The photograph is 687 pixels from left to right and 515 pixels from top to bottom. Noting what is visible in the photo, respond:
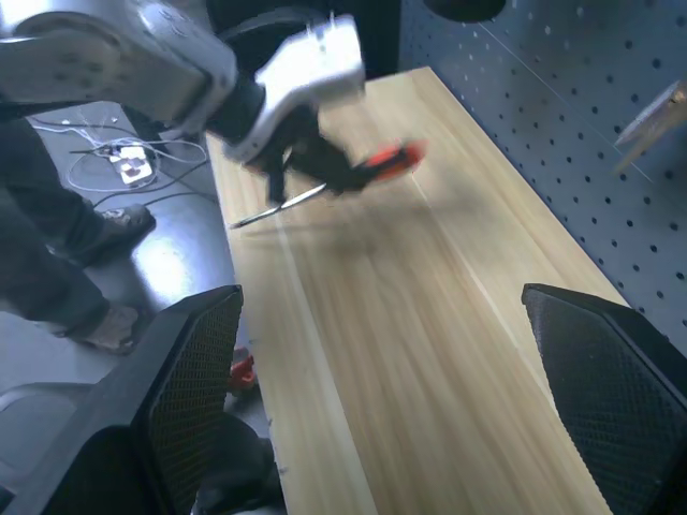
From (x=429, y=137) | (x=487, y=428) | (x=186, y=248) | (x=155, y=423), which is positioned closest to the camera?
(x=155, y=423)

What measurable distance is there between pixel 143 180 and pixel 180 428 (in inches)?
60.94

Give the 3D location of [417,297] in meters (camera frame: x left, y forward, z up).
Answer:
(-0.064, 0.346, -0.033)

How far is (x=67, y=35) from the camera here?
0.192m

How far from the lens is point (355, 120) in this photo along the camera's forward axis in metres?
0.492

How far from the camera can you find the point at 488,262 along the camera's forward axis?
1.184 ft

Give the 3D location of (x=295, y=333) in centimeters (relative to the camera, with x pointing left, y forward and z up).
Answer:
(3.4, 33.6, -6.1)

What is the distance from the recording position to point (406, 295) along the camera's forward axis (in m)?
0.348

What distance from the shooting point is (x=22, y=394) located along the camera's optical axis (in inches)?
11.91

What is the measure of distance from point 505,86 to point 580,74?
10.2 cm

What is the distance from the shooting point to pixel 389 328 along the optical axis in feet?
1.087

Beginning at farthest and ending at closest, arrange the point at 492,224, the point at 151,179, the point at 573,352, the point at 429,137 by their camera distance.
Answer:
1. the point at 151,179
2. the point at 429,137
3. the point at 492,224
4. the point at 573,352

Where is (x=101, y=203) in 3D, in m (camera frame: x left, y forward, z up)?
(0.793, 1.409, 0.179)

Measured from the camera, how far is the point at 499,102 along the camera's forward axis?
0.422 meters

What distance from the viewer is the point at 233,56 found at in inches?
10.20

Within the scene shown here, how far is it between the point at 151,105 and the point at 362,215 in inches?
8.35

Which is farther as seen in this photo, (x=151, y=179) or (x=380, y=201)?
(x=151, y=179)

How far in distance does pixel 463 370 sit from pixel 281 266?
17.3 centimetres

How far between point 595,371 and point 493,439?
0.233 m

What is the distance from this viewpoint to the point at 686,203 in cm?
26.1

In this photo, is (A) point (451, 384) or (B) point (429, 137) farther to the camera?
(B) point (429, 137)

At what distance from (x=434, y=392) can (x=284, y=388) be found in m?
0.108
